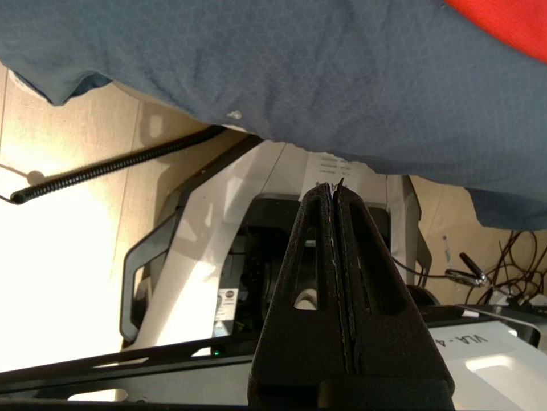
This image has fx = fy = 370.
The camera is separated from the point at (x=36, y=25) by 211 millimeters.
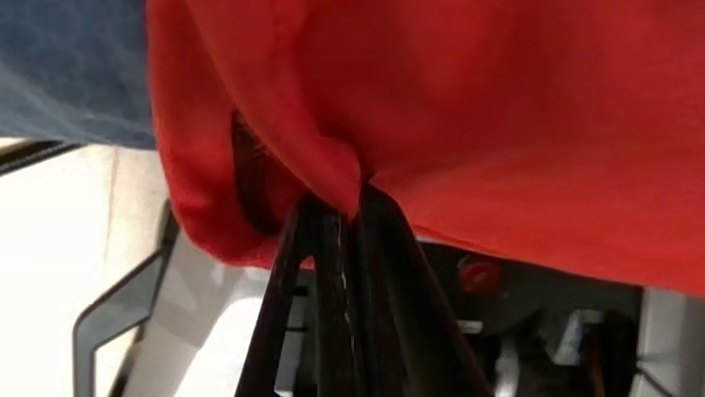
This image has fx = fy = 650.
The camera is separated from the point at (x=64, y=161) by 646 millimeters.
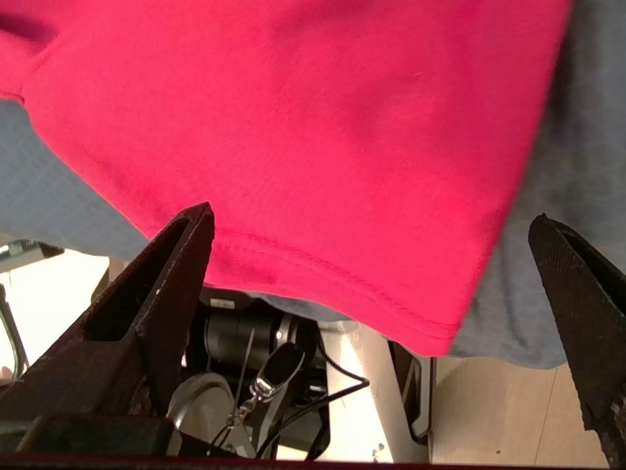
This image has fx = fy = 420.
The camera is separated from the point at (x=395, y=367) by 579 millimeters.
